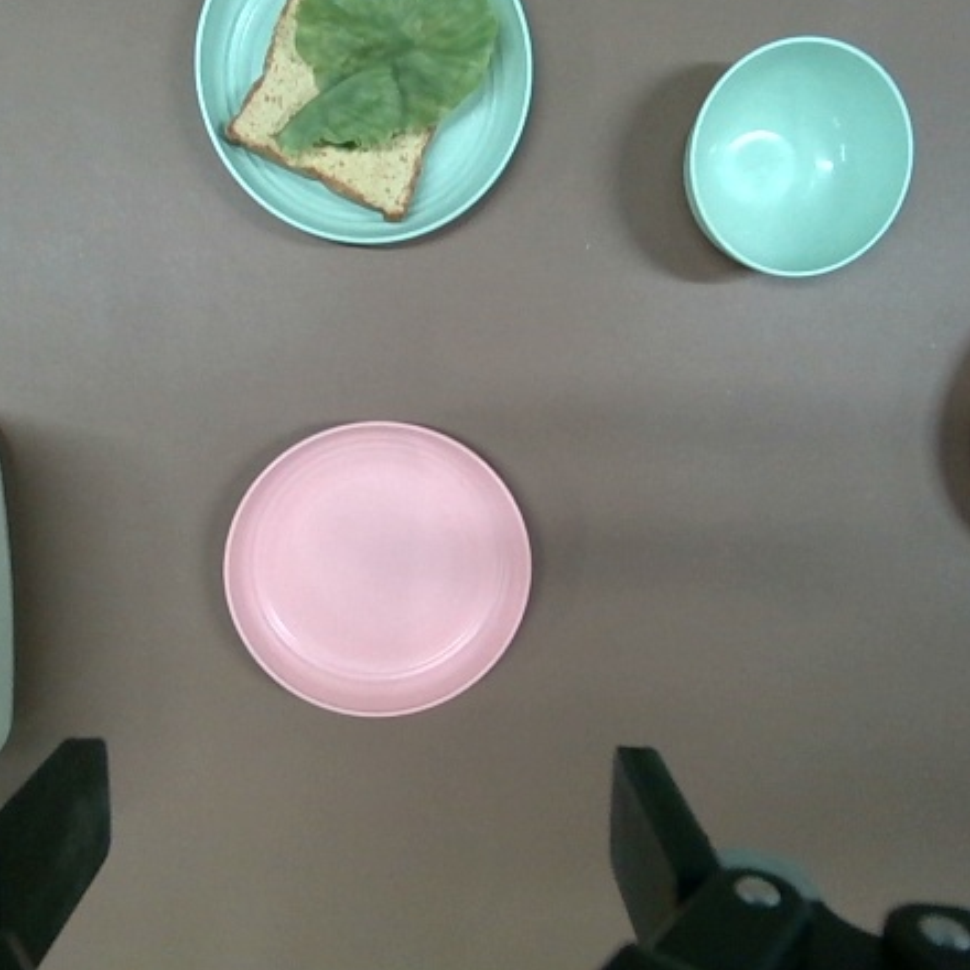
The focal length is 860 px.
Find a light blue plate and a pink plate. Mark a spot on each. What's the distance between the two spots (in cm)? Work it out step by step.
Light blue plate: pixel (468, 153), depth ~ 52.6 cm
Pink plate: pixel (375, 543), depth ~ 57.1 cm
Gap across the image ~ 25.1 cm
Depth gap = 57.1 - 52.6 = 4.5 cm
Distance = sqrt(gap across the image**2 + depth gap**2) = sqrt(25.1**2 + 4.5**2) = 25.5 cm
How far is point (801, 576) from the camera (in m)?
0.594
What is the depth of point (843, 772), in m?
0.620
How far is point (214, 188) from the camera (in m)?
0.528
